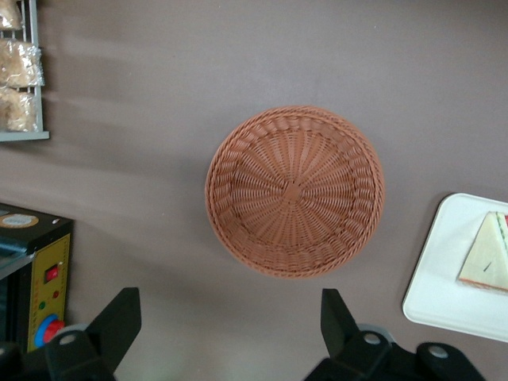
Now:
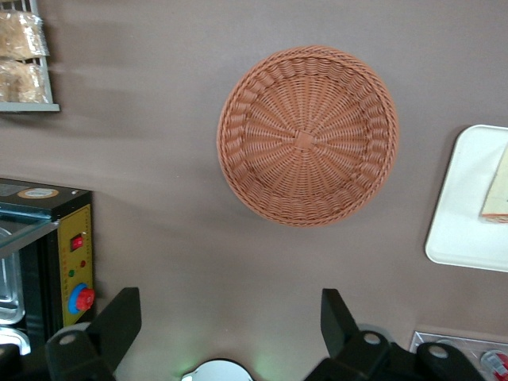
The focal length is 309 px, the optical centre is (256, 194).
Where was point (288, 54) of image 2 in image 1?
[283, 111]
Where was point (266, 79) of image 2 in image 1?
[260, 131]
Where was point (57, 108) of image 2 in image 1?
[47, 135]
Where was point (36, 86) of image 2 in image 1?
[28, 114]
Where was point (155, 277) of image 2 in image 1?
hidden
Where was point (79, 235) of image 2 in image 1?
[55, 266]
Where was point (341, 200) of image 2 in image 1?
[324, 254]
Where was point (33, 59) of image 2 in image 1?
[28, 88]
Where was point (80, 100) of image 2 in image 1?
[71, 129]
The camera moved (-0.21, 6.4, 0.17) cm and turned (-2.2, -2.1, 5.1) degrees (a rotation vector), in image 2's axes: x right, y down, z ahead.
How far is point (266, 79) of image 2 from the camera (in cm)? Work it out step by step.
Same point in image 1: (260, 131)
Lens distortion: small
With the camera's turn undone = (260, 131) rotated by (2.2, 2.1, -5.1) degrees = (265, 118)
Parallax in y = 118 - 79 = 39 px
Pixels from centre = 118 - 194 = -76 px
Depth = (focal length * move down - pixels from centre * move ahead) / parallax = (309 * 6.4 - (-76) * 0.17) / 39 = (1977.6 - (-12.92)) / 39 = 1990.52 / 39 = 51.0 cm
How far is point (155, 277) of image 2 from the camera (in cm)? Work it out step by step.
Same point in image 1: hidden, so can't triangulate
Depth by eye: about 65.6 cm
